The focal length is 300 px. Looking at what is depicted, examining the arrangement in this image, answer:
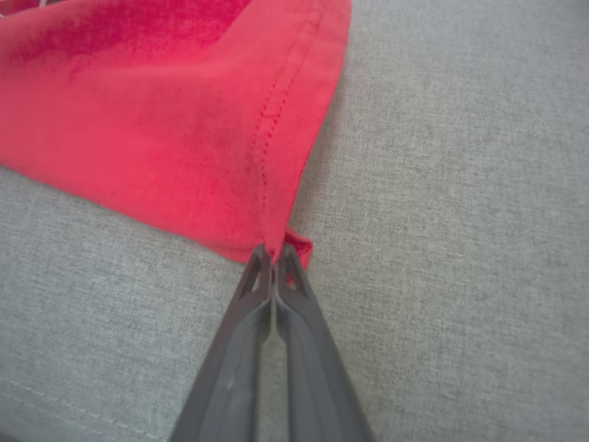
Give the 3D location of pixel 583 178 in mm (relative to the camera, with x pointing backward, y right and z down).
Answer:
(-115, 111, -16)

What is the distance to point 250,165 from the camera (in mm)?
112

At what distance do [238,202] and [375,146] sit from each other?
0.061 meters

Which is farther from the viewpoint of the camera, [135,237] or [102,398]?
[135,237]

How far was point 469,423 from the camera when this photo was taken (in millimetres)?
80

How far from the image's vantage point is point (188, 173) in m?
0.121

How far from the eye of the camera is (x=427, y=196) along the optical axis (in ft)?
0.375

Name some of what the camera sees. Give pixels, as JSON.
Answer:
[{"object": "red hem", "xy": [275, 184]}]

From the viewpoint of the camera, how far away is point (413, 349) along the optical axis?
90 millimetres

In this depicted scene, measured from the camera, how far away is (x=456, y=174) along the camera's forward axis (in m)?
0.118

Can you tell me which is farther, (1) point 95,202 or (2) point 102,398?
(1) point 95,202

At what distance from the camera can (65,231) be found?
116 millimetres

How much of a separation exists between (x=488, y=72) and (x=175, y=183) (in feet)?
0.495

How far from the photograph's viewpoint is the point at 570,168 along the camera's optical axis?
4.62 inches

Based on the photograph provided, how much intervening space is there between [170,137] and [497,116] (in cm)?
13.9

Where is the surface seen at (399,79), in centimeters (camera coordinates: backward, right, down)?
(-14.4, 4.8, -6.6)

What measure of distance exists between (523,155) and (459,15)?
100mm

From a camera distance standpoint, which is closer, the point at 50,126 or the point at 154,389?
the point at 154,389
